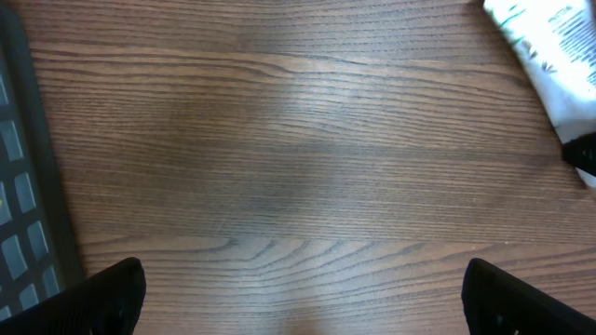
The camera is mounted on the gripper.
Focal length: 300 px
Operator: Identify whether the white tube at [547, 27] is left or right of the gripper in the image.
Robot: For the white tube at [547, 27], it's right.
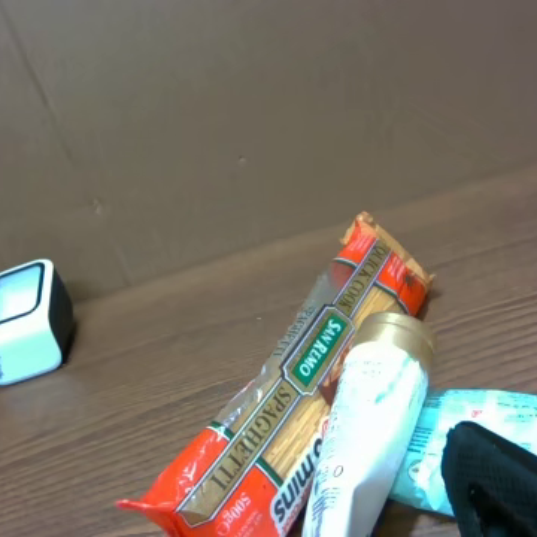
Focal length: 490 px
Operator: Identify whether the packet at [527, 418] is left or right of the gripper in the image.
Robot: For the packet at [527, 418], it's right.
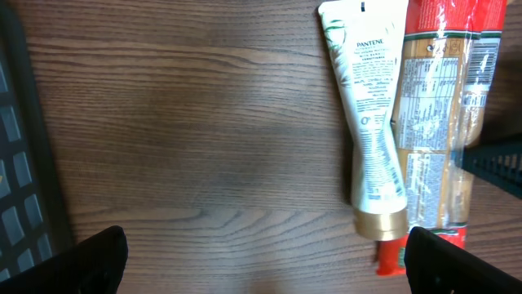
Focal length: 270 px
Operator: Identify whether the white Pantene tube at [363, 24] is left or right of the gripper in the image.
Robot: For the white Pantene tube at [363, 24], it's right.
